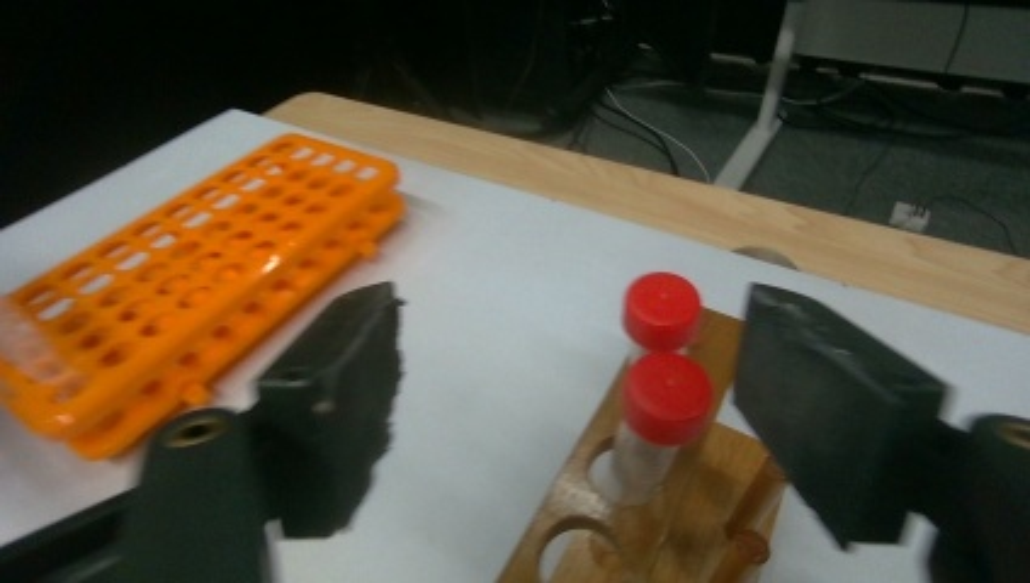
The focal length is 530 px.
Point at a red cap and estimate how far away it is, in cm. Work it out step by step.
Position in the image: (666, 389)
Opposite edges: (666, 353), (666, 445)
Span in the image = 445 - 353 = 92 px
Real span ≈ 2.2 cm
Distance from the camera = focal length * real span / span in the image = 530 * 2.2 / 92 = 12.7 cm
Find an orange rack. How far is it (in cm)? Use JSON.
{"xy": [134, 321], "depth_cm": 27.6}
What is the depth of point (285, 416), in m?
0.066
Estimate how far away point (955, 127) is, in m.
1.514
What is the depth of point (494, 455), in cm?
25.7
